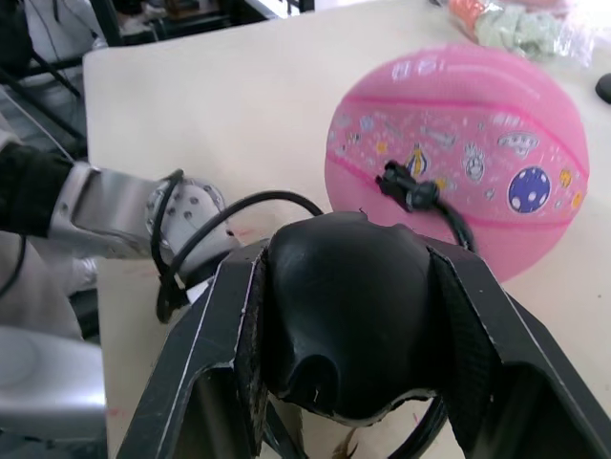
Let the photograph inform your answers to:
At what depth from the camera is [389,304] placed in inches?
2.70

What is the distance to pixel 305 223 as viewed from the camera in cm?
8.7

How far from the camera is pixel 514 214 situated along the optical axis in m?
0.22

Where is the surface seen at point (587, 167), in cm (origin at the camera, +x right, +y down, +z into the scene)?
(17.9, -3.6, 23.6)

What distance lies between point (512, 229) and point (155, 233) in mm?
228

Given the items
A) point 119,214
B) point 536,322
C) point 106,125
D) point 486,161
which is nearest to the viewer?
point 536,322

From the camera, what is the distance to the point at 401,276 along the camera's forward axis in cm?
7.2

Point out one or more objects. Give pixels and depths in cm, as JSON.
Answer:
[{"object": "black handle", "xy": [348, 326], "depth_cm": 6.6}]

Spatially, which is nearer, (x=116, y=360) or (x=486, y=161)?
(x=486, y=161)

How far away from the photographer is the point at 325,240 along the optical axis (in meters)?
0.08

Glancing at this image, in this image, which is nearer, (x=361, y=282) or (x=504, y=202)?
(x=361, y=282)

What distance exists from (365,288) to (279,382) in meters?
0.02

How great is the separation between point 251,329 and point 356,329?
19mm

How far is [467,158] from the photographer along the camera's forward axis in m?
0.21

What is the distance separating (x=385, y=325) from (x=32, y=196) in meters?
0.26

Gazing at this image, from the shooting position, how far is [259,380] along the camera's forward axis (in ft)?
0.22

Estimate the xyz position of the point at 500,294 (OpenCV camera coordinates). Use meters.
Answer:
(0.034, 0.012, 0.065)

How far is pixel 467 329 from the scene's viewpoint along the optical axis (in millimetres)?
64
